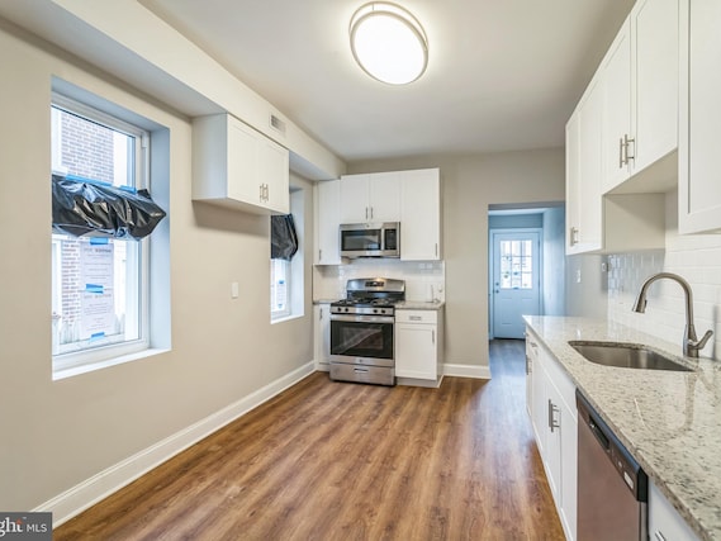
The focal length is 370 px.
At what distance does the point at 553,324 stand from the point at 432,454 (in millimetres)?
1224

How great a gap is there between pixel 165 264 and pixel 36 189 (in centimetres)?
82

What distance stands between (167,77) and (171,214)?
2.74ft

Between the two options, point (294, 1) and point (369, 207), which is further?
point (369, 207)

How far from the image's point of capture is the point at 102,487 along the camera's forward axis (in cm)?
206

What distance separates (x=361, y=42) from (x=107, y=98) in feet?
4.77

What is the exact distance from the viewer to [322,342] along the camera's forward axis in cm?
455

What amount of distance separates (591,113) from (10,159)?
2.95 meters

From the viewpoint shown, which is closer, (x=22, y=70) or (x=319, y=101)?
(x=22, y=70)

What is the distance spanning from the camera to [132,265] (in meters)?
2.48

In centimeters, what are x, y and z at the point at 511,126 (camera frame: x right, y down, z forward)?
(142, -136, 346)

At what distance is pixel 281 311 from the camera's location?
426 cm

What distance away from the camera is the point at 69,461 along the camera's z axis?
1.91 meters

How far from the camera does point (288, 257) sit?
14.2ft

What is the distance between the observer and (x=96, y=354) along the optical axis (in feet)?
7.26

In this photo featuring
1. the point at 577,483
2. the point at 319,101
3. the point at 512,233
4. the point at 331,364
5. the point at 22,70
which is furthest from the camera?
the point at 512,233

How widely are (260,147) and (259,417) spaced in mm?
2219

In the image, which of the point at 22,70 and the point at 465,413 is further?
the point at 465,413

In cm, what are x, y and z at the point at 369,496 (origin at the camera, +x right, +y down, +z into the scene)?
(5, 125, 206)

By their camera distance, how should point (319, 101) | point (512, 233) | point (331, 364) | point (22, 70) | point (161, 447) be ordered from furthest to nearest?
point (512, 233) > point (331, 364) > point (319, 101) > point (161, 447) > point (22, 70)

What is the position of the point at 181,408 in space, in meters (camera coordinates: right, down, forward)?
(-1.23, 0.95, 2.61)

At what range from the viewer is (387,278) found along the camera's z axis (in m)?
4.61

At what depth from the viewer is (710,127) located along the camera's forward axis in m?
1.00
